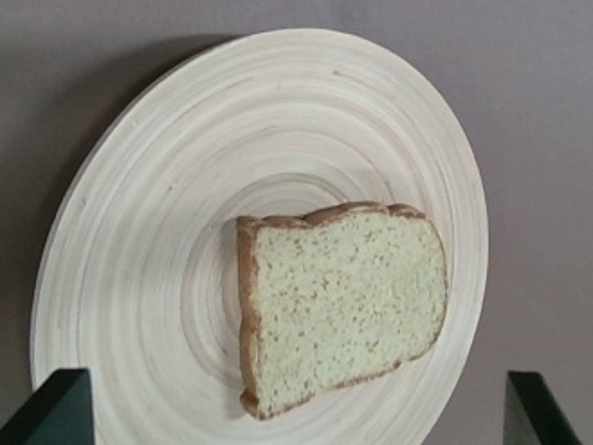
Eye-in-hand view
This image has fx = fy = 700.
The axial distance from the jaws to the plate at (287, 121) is 0.244 m.
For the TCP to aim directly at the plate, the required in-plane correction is 0.022 m to the left and 0.056 m up.
